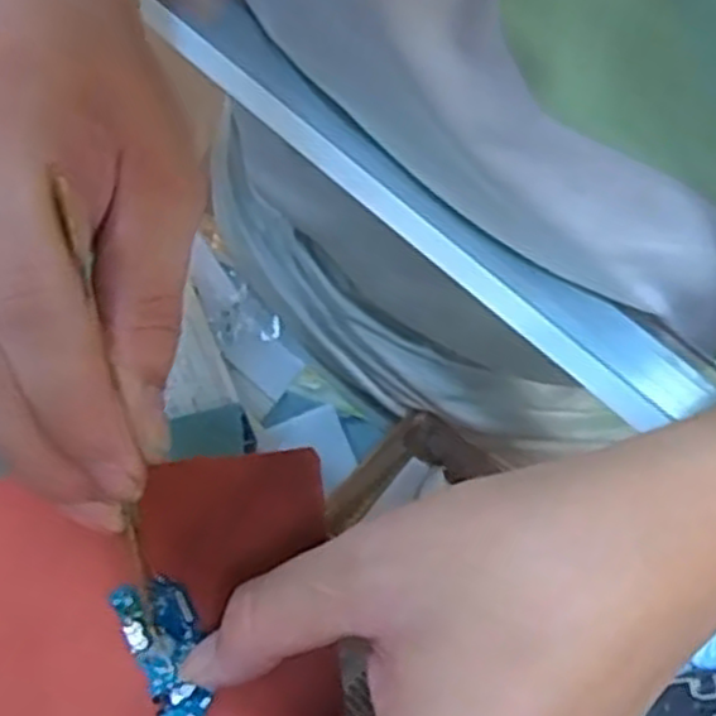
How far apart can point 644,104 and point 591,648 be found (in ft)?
0.50

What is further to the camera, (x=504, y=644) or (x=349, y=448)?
(x=349, y=448)

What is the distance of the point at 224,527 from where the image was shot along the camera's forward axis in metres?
0.27

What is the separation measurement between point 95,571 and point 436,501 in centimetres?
10.6

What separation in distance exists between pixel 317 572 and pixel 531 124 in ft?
0.51

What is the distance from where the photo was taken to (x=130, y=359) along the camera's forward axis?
21.2 centimetres

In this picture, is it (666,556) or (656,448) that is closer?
(666,556)

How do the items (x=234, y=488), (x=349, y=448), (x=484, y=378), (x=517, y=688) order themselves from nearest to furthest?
(x=517, y=688), (x=234, y=488), (x=484, y=378), (x=349, y=448)

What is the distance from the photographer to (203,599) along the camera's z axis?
259mm

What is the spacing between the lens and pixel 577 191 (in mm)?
299

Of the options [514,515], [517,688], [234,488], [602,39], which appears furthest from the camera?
[234,488]

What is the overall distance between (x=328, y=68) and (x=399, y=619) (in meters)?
0.21

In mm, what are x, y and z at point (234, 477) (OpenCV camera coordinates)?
(-37, 36, 271)

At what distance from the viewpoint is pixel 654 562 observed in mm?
202

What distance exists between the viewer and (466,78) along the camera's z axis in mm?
277

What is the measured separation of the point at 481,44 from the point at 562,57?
0.079ft

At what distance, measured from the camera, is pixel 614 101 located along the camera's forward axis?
0.856 feet

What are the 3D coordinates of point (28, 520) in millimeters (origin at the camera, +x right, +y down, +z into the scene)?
(-96, 48, 262)

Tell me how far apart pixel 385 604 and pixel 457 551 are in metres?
0.02

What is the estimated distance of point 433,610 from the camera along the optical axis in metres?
0.20

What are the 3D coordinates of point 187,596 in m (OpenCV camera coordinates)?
(-0.049, 0.069, 0.259)

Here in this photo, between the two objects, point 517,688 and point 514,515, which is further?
point 514,515

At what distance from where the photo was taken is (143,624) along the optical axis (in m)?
0.25
